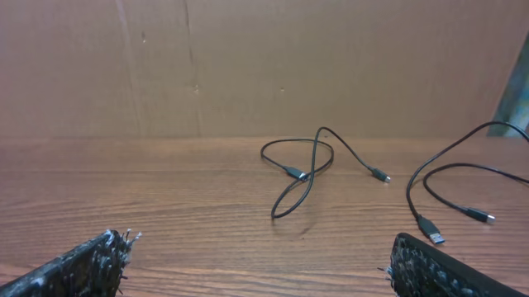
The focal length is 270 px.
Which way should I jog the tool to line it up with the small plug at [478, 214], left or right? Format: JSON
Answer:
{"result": "right"}
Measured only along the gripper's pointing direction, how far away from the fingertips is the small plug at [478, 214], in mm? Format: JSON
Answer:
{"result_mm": 224}
